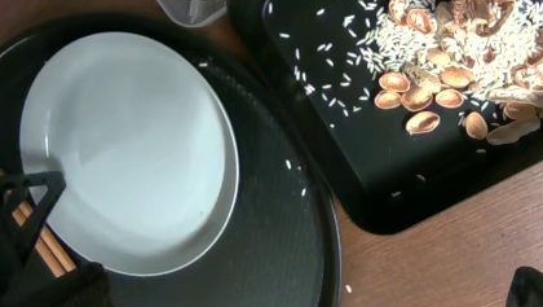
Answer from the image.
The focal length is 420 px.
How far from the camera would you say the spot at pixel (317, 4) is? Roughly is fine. 28 cm
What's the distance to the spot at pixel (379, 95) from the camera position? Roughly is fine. 28 cm
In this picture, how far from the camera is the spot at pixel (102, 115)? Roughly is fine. 35 cm
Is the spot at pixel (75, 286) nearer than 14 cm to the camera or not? yep
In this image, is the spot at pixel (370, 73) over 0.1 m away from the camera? yep
